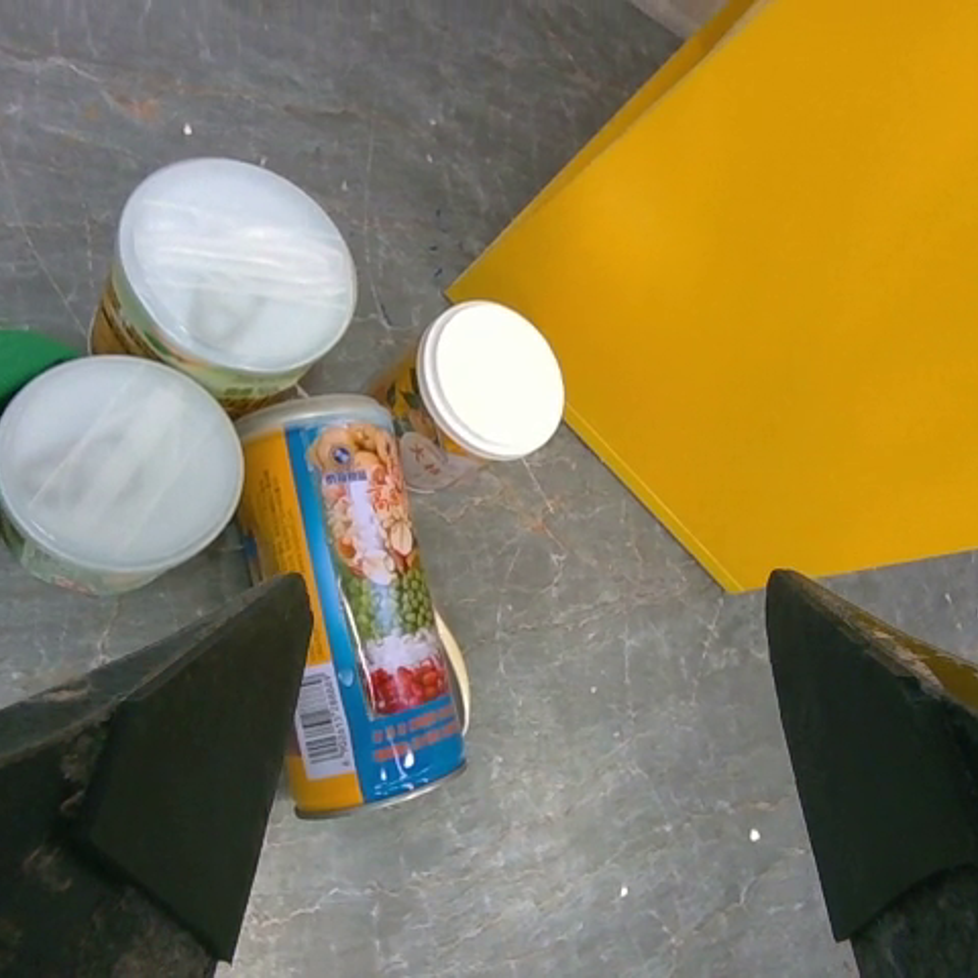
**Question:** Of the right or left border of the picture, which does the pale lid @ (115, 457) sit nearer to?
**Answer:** left

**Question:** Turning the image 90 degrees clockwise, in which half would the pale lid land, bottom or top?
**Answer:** top

